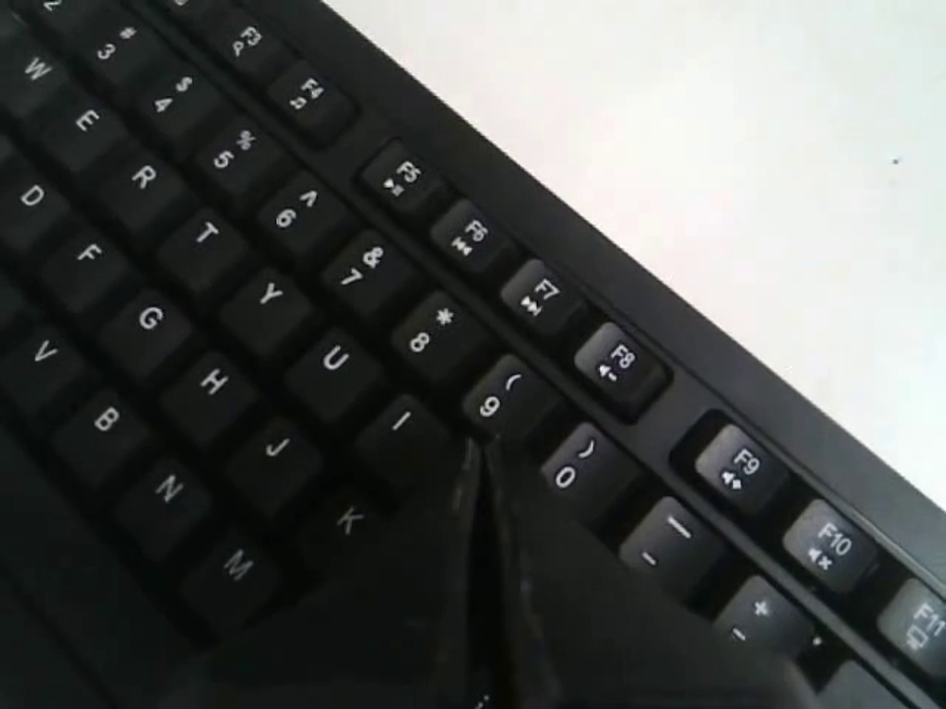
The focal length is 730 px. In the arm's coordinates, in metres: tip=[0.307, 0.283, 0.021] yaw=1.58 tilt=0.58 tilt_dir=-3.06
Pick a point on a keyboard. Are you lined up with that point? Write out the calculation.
Keyboard: at (281, 281)
Where the gripper would land: (481, 525)
Offset right in the image ≈ -0.041 m
Offset up in the image ≈ 0.045 m
Image right, in the arm's axes = (cos(yaw), sin(yaw)) = (cos(1.58), sin(1.58)) = (-0.009, 1.000)
Image up, in the arm's axes = (-sin(yaw), cos(yaw)) = (-1.000, -0.009)
Move = offset right · image right + offset up · image up = -0.041 · (-0.009, 1.000) + 0.045 · (-1.000, -0.009) = (-0.045, -0.041) m
Goal = tip + move = (0.307, 0.283) + (-0.045, -0.041) = (0.262, 0.242) m
Distance to move = √((-0.045)² + (-0.041)²) = 0.061 m
Lined up (within 0.02 m)? 0.061 ≥ 0.02, so no
